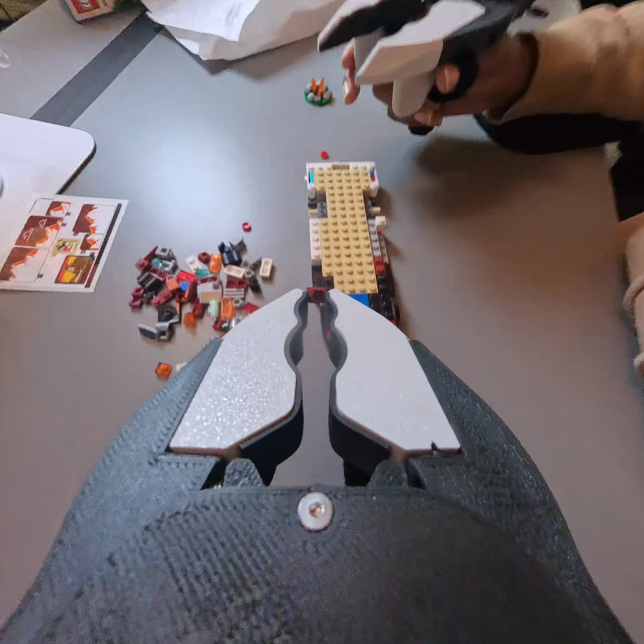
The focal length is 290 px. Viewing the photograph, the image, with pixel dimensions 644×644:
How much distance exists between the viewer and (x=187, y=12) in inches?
13.85

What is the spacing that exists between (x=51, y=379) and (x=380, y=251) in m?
0.26

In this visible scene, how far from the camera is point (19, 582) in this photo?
0.16 metres

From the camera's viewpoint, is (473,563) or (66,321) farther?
(66,321)

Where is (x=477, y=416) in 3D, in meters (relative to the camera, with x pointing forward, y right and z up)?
(0.073, 0.038, -0.023)

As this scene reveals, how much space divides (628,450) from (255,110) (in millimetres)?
445

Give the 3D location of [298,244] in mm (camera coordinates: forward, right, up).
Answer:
(253, -21, 70)

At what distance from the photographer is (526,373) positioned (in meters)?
0.22

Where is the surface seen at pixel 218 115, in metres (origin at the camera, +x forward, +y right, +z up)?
(0.314, -0.117, 0.233)

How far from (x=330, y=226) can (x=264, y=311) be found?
5.99 inches

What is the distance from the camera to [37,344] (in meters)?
0.21

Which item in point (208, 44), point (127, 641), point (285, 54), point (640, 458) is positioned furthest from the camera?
point (285, 54)

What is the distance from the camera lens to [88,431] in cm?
19.1

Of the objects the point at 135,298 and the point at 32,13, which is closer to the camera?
the point at 135,298

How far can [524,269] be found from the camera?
25.1cm

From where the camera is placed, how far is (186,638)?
39mm

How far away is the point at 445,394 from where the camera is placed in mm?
78

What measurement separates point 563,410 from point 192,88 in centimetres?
48.3

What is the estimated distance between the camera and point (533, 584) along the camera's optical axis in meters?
0.04

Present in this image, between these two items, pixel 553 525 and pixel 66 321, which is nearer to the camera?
pixel 553 525

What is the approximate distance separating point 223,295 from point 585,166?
0.39 metres

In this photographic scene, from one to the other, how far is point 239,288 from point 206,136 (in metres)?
0.19

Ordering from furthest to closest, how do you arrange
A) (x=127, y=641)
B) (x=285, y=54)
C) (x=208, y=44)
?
1. (x=285, y=54)
2. (x=208, y=44)
3. (x=127, y=641)
